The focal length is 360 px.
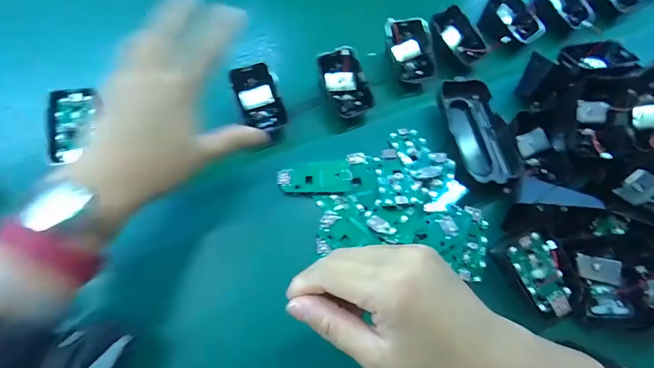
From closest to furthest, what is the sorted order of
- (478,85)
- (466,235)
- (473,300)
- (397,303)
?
(397,303) < (473,300) < (466,235) < (478,85)

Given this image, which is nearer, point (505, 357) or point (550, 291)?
point (505, 357)

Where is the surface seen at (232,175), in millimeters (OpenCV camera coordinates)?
(-100, -9, 367)

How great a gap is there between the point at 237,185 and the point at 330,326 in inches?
8.34

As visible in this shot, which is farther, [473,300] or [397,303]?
[473,300]

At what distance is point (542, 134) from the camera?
337 millimetres

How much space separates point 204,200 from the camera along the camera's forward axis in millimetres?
354

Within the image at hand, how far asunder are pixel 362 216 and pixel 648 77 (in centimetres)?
28.5

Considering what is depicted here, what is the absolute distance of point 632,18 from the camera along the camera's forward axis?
56.8 centimetres

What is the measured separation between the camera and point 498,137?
1.118ft

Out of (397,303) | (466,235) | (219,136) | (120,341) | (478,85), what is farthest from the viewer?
(478,85)

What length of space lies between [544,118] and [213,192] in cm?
32.7

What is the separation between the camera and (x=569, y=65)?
36.4 centimetres

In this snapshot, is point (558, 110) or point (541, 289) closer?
point (541, 289)

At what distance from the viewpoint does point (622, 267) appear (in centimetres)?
28.4

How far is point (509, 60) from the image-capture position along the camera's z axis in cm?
43.6

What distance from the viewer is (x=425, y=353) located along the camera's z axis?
17.1cm

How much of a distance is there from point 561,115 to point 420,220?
16.4 centimetres

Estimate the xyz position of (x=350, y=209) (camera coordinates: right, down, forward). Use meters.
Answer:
(0.020, 0.021, 0.308)

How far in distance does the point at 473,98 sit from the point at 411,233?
0.166m

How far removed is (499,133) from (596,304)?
0.530 feet

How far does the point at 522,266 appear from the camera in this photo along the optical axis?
280 millimetres

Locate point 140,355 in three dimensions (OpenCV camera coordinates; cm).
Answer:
(-15.1, 13.8, 28.5)
